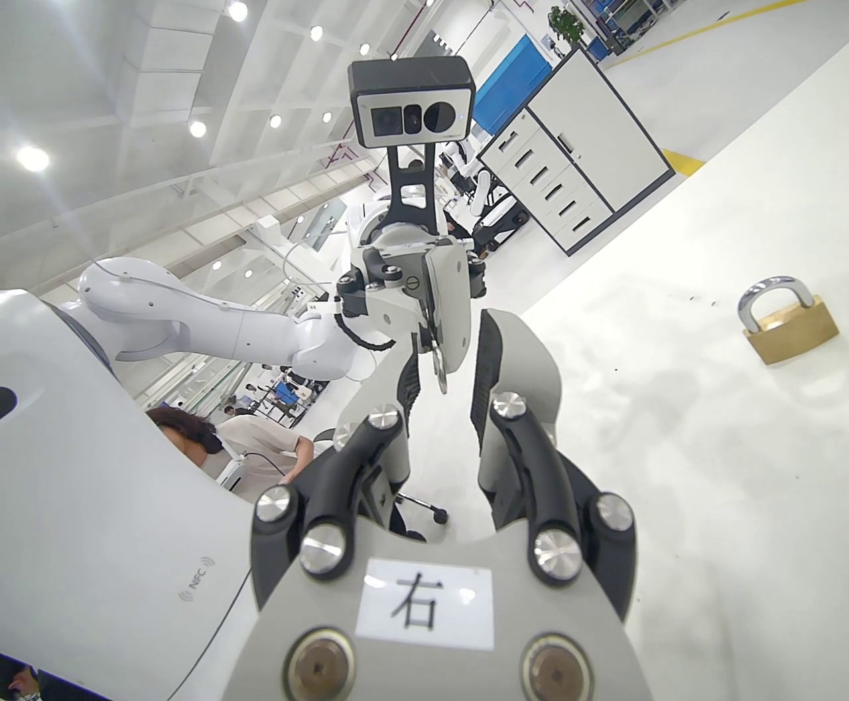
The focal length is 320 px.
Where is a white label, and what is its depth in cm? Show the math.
Pixel: (411, 602)
Edge pixels: (361, 597), (493, 610)
Size in pixels = √((493 − 361)² + (610 − 597)²) = 133 px
True size ≈ 2.4 cm
Depth = focal length × true size ÷ size in pixels = 320 × 2.4 ÷ 133 = 5.8 cm
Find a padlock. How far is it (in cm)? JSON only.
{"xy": [773, 332], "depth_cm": 19.3}
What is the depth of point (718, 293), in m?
0.28
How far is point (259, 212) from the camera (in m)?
5.64
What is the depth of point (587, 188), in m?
2.06
